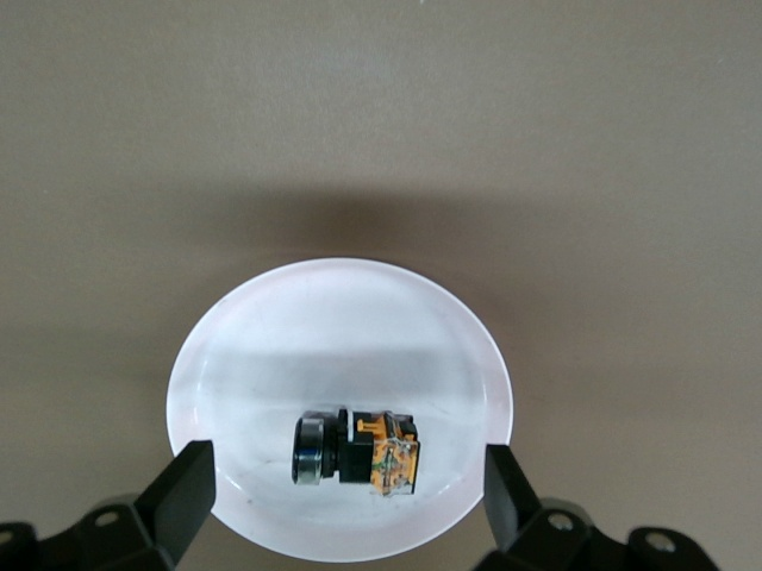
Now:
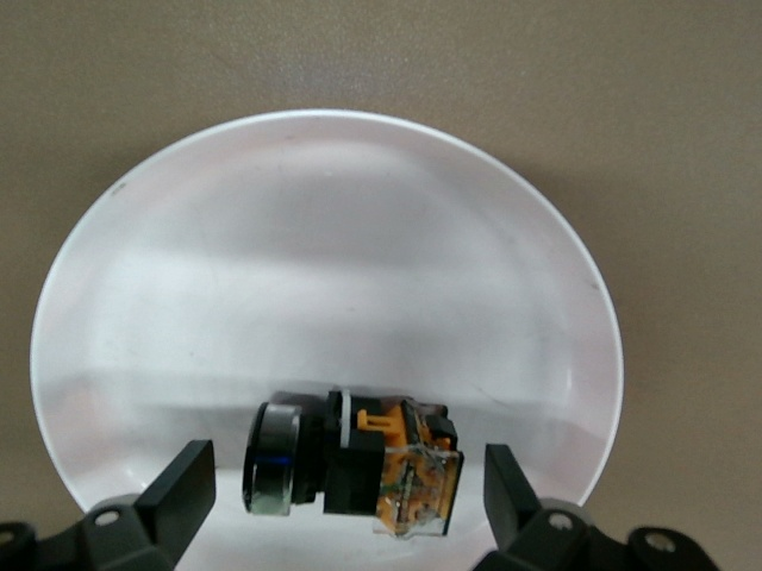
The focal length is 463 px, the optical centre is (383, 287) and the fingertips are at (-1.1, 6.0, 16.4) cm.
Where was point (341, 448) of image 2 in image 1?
[348, 443]
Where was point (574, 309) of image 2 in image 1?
[483, 355]
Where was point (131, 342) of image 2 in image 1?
[217, 384]
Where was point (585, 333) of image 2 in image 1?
[490, 368]
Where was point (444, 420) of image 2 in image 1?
[410, 424]
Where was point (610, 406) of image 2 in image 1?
[506, 410]
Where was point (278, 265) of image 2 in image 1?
[306, 336]
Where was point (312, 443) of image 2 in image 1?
[331, 440]
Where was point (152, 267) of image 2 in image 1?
[232, 340]
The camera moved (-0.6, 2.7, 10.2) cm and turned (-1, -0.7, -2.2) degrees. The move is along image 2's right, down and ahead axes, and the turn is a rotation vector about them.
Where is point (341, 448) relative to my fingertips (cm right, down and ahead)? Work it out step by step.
Same point in image 1: (348, 443)
Lens distortion: small, but the parallax is too slight for a reliable depth
Estimated depth ≈ 13.9 cm
Right of the camera = (x − centre x) × depth / focal length = (341 − 383) × 13.9 / 463 = -1.3 cm
Down from the camera = (y − centre y) × depth / focal length = (448 − 287) × 13.9 / 463 = 4.8 cm
Offset = (right, down, depth) − fingertips = (-1.3, 4.8, 13.9) − (-1.1, 6.0, 16.4) = (-0.2, -1.2, -2.5) cm
Would closing now pinch that exact spot? maybe
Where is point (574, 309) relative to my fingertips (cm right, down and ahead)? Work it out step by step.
Same point in image 1: (483, 355)
Lens distortion: small
With the camera's turn undone = (483, 355) rotated by (1, 0.7, 2.2) degrees = (486, 351)
Parallax in x = 486 − 574 = -88 px
Pixels from centre = 486 − 383 = 103 px
Depth = (focal length × move right − pixels from centre × move ahead) / parallax = (463 × (-0.6) − 103 × 10.2) / (-88) = (-277.8 − 1050.6) / (-88) = -1328.4 / (-88) = 15.1 cm
Right of the camera = (x − centre x) × depth / focal length = (574 − 383) × 15.1 / 463 = 6.2 cm
Down from the camera = (y − centre y) × depth / focal length = (309 − 287) × 15.1 / 463 = 0.7 cm
Offset = (right, down, depth) − fingertips = (6.2, 0.7, 15.1) − (-1.1, 6.0, 16.4) = (7.3, -5.3, -1.3) cm
Would closing now pinch that exact spot? no
